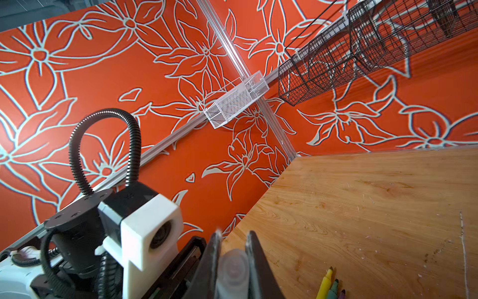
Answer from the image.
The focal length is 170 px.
[INFO] lateral and vertical TCP move to the yellow pen (inches): 7.2 right and 11.2 down
[INFO] the yellow pen depth (from camera) (inches): 12.8
